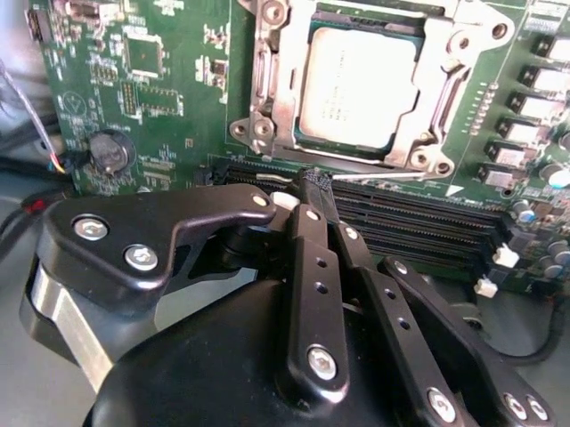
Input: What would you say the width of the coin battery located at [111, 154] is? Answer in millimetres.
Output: 24 millimetres
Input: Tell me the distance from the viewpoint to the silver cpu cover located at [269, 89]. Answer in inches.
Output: 5.8 inches
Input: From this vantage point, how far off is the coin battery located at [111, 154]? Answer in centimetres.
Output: 17.8 centimetres
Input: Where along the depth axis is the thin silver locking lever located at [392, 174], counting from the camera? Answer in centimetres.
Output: 16.1 centimetres
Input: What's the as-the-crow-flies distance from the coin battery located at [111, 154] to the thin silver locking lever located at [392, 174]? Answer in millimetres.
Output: 139 millimetres
